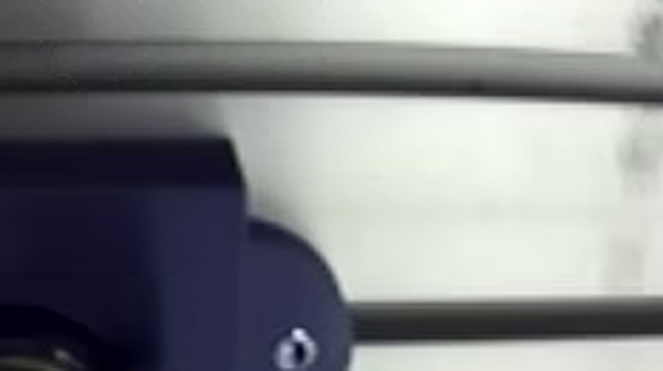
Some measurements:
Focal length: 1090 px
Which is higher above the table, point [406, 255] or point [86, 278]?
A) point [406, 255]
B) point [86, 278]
B)
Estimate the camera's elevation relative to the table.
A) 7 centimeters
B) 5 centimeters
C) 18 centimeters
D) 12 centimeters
C)
